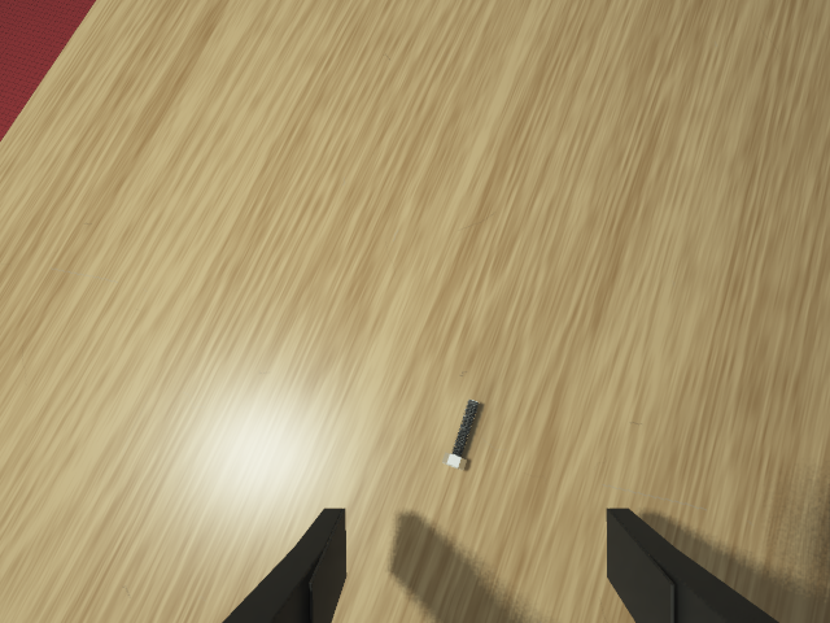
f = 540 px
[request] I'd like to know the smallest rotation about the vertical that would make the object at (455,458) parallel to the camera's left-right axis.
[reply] 70 degrees.
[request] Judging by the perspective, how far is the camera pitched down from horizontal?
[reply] 71 degrees.
